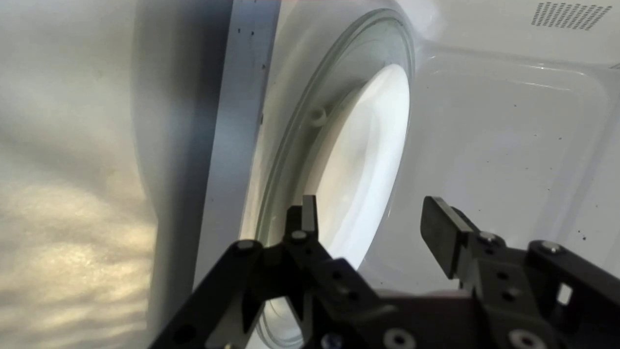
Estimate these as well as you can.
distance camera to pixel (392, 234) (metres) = 0.42
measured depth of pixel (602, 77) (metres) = 0.30
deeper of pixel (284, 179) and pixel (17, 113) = pixel (284, 179)
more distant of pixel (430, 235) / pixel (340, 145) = pixel (340, 145)
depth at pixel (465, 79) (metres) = 0.36
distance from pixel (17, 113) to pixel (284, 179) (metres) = 0.11
